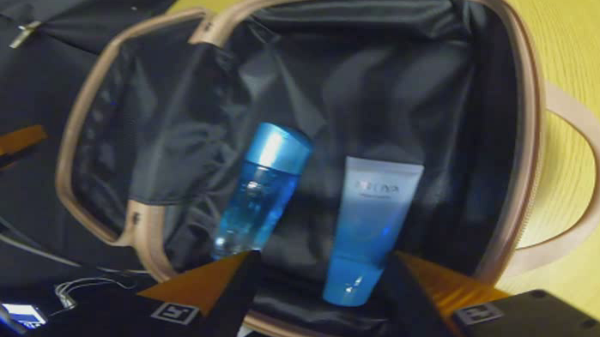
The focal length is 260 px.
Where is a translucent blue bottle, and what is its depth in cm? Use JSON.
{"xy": [261, 191], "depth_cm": 18.5}
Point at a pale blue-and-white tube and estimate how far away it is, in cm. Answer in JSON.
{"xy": [370, 225], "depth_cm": 16.8}
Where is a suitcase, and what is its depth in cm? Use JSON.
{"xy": [316, 7], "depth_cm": 16.3}
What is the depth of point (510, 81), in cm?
11.0
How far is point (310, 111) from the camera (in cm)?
20.2
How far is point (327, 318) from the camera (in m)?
0.146
